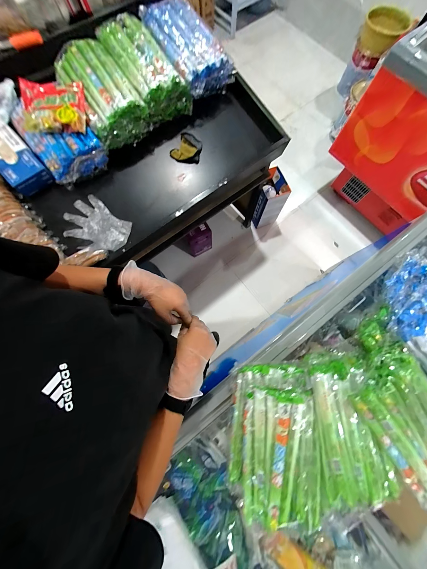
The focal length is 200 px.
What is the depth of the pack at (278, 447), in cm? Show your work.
Endpoints: (259, 364), (277, 529)
Real size ≈ 41.3 cm
Size in pixels = √((277 − 259)² + (529 − 364)²) = 166 px
Depth = focal length × real size / size in pixels = 200 × 41.3 / 166 = 49.8 cm
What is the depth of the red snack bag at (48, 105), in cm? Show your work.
Endpoints: (22, 104), (86, 104)
Real size ≈ 21.7 cm
Size in pixels = 86 − 22 = 64 px
Depth = focal length × real size / size in pixels = 200 × 21.7 / 64 = 67.8 cm
